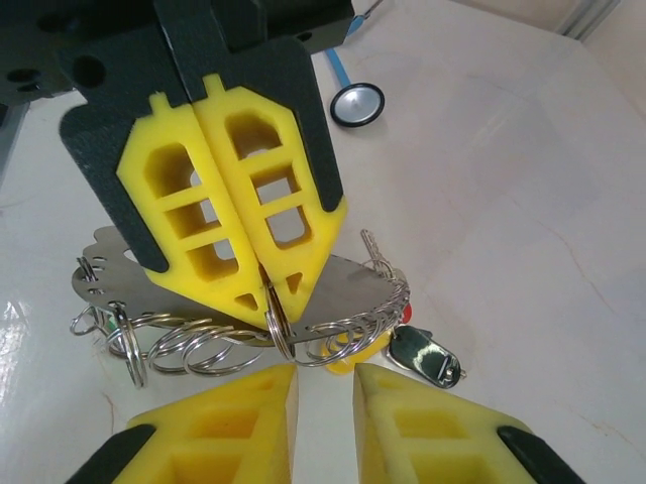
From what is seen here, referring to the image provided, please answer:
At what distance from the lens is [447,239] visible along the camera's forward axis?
11.80 inches

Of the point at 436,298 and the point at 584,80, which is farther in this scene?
the point at 584,80

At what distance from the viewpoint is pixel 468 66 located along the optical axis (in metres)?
0.467

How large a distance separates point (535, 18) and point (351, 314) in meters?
0.750

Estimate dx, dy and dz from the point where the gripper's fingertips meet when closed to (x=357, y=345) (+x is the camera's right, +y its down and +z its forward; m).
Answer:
(0.011, 0.000, 0.034)

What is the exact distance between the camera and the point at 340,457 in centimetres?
19.4

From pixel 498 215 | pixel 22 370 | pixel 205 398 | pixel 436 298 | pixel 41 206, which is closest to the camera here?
pixel 205 398

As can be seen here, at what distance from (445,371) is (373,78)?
0.282 m

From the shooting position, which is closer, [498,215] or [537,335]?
[537,335]

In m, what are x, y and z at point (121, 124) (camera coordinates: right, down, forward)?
(-0.039, -0.023, 0.077)

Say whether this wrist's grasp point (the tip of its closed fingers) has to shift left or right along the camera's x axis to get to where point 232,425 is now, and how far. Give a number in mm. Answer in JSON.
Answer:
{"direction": "left", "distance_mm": 18}

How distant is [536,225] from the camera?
1.131 ft

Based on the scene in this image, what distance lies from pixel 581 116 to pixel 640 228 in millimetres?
175

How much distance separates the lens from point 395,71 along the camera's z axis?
1.330 feet

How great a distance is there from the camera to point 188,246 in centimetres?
9.0

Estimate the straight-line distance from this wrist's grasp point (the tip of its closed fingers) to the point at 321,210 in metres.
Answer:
0.041

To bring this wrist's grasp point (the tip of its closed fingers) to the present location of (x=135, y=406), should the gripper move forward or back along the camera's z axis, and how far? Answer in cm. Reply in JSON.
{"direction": "forward", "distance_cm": 8.4}

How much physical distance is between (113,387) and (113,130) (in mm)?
145

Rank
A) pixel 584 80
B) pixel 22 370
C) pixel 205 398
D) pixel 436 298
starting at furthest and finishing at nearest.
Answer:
pixel 584 80, pixel 436 298, pixel 22 370, pixel 205 398

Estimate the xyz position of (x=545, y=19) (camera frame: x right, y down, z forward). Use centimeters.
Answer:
(37.9, -37.6, 66.3)

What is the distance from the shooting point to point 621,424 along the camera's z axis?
0.853 feet

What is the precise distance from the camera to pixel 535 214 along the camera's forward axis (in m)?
0.352

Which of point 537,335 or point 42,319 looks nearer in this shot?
point 42,319

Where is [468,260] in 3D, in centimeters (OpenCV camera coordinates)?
(11.0, 1.4, 29.5)

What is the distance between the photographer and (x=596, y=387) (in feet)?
0.884

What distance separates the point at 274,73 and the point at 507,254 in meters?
0.284
